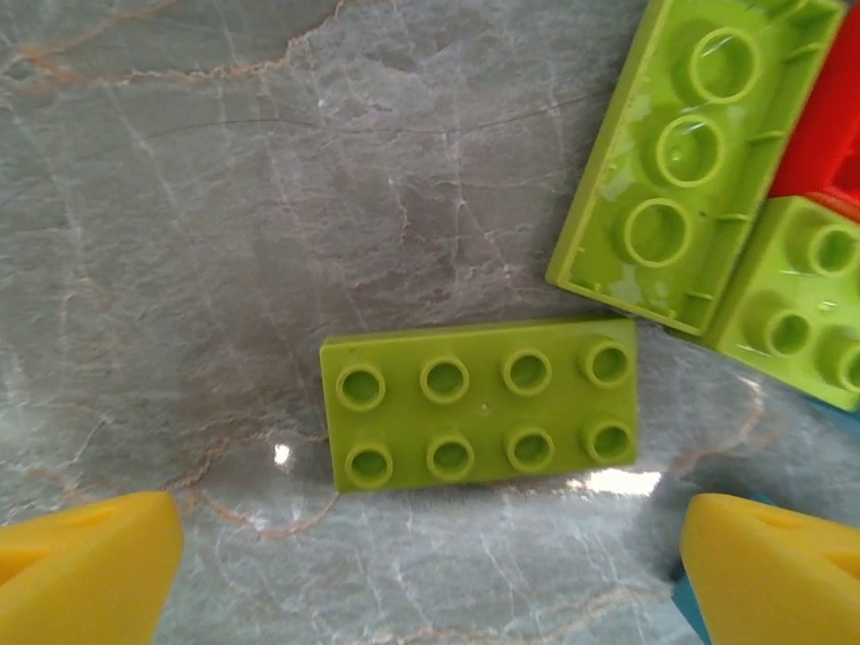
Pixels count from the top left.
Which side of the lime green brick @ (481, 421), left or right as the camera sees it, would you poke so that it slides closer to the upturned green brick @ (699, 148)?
left

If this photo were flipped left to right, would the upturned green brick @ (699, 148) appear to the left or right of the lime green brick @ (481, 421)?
left

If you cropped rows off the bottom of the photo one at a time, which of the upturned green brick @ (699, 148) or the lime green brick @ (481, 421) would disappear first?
the lime green brick

